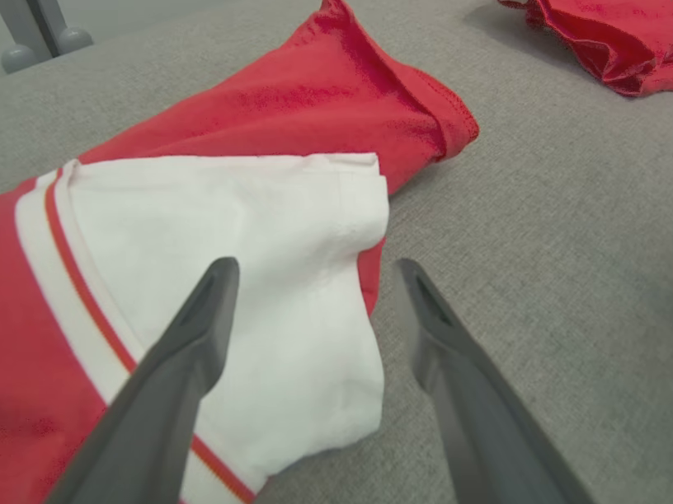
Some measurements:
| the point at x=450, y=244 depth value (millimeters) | 182 |
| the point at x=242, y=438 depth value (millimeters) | 113 |
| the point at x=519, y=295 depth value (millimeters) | 173 |
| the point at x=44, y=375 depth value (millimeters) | 108 |
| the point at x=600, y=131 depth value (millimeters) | 247 |
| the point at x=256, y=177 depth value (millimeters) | 150 |
